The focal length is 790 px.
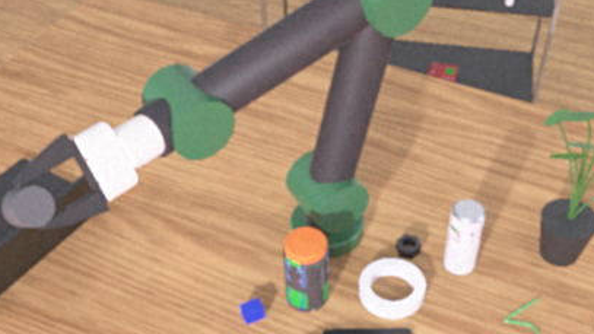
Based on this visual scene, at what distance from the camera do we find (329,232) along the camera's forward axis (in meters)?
1.312

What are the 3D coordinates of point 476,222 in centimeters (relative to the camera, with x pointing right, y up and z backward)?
(28.3, -8.7, -123.2)

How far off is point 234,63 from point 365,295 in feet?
1.400

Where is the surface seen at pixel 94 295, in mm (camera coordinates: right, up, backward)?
(-338, -214, -1312)

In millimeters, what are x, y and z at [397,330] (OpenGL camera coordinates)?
(160, -259, -1231)

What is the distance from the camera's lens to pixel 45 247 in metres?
1.342

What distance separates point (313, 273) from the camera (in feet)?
3.943

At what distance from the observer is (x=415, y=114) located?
163.8 cm

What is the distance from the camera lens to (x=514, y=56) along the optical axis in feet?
8.380

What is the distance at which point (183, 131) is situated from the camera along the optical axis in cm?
111.7

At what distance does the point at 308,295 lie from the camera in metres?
1.236

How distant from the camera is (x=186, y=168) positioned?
153.6 centimetres

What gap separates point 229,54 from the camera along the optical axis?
114.1 centimetres
